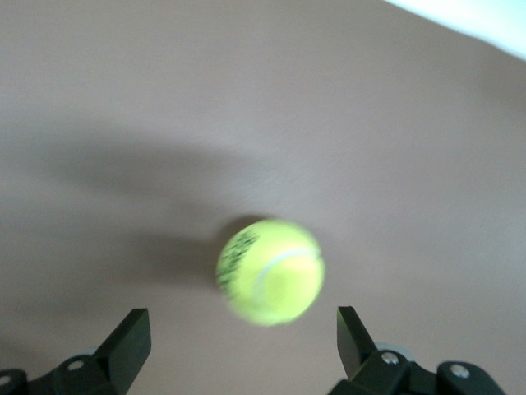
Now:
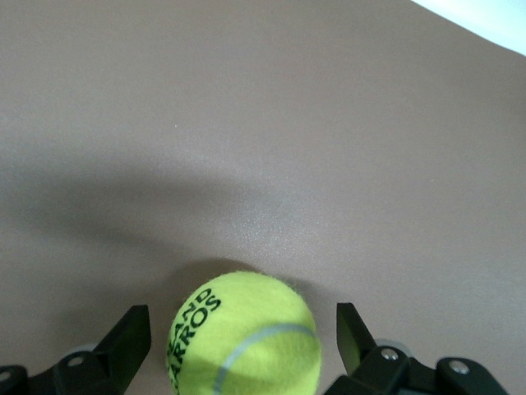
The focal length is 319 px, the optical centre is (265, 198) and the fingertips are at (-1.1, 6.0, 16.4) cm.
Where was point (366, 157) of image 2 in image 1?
[363, 133]
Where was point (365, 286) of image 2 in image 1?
[370, 234]
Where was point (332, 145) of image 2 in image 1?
[334, 124]
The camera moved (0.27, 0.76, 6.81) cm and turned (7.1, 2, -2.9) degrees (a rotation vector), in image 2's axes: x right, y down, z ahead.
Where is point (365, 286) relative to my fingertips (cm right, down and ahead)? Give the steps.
Same point in image 1: (370, 234)
Lens distortion: small
Corrected for the turn = (370, 234) rotated by (-7.1, -2, 2.9) degrees = (357, 279)
Disparity in x = 357 − 365 = -8 px, too small to triangulate
Depth ≈ 19.3 cm
Right of the camera = (x − centre x) × depth ÷ focal length = (365 − 265) × 19.3 ÷ 319 = 6.1 cm
Down from the camera = (y − centre y) × depth ÷ focal length = (286 − 198) × 19.3 ÷ 319 = 5.3 cm
Offset = (right, down, depth) − fingertips = (6.1, 5.3, 19.3) − (-1.1, 6.0, 16.4) = (7.2, -0.7, 2.9) cm
Would the fingertips close on that exact spot? no
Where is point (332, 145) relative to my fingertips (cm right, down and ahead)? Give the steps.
Same point in image 1: (334, 124)
Lens distortion: small
Corrected for the turn = (334, 124) rotated by (-7.1, -2, 2.9) degrees = (324, 168)
Disparity in y = 168 − 145 = 23 px
Pixels from centre = 168 − 198 = -30 px
Depth = (focal length × move down − pixels from centre × move ahead) ÷ disparity = (319 × 0.76 − (-30) × 6.81) ÷ 23 = (242.44 − (-204.3)) ÷ 23 = 446.74 ÷ 23 = 19.4 cm
Right of the camera = (x − centre x) × depth ÷ focal length = (332 − 265) × 19.4 ÷ 319 = 4.1 cm
Down from the camera = (y − centre y) × depth ÷ focal length = (145 − 198) × 19.4 ÷ 319 = -3.2 cm
Offset = (right, down, depth) − fingertips = (4.1, -3.2, 19.4) − (-1.1, 6.0, 16.4) = (5.2, -9.2, 3.0) cm
Would the fingertips close on that exact spot? no
